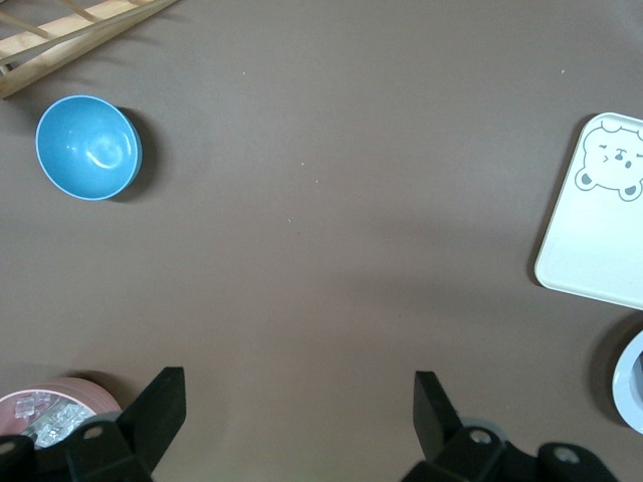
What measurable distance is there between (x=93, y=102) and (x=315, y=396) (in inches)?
21.19

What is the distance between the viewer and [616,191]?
576 mm

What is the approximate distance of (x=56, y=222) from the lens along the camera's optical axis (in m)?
0.581

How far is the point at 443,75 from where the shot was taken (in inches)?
21.51

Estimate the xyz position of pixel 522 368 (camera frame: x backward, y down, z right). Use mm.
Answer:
(-630, 200, 323)

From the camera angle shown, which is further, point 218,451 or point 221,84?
point 218,451

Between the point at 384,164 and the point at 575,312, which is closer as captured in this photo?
the point at 384,164

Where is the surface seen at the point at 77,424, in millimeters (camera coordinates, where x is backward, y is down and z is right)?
(-580, 269, -371)

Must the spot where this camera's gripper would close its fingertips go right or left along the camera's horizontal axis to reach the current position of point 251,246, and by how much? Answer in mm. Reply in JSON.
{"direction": "left", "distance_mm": 100}

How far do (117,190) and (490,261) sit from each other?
21.70 inches

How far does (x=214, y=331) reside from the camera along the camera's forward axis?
24.20 inches

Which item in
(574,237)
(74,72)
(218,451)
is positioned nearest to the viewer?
(74,72)

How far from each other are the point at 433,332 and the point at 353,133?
1.094 feet

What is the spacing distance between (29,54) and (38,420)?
0.529 meters

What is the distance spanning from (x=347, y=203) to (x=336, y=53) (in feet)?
0.686

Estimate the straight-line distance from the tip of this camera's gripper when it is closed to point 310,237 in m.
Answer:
0.430

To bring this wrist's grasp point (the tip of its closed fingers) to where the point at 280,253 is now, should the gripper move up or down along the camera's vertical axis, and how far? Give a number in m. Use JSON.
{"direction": "up", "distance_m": 0.050}

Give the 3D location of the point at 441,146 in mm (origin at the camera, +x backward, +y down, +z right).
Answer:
(-564, -144, 170)

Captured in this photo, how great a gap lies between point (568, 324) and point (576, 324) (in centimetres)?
1.3

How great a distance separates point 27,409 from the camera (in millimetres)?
589

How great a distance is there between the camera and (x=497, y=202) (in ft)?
1.904

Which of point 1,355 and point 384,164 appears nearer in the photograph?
point 384,164

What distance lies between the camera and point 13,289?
0.600 m

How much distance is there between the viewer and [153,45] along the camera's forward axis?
0.536 m

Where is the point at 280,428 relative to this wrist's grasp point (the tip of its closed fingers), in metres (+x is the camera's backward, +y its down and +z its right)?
(-0.482, 0.243, -0.063)

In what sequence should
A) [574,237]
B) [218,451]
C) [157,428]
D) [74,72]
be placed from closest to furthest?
[157,428]
[74,72]
[574,237]
[218,451]

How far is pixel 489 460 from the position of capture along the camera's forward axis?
95mm
